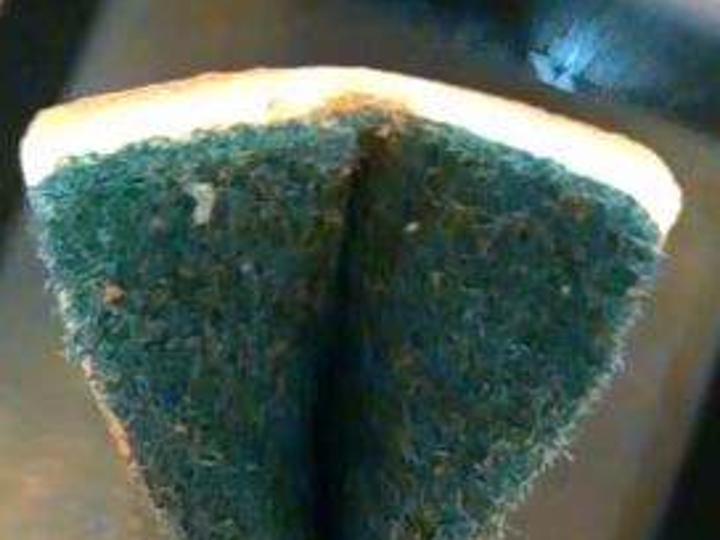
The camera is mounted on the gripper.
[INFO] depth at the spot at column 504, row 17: 21.0 cm
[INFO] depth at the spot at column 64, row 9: 19.7 cm
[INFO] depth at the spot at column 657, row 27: 19.3 cm
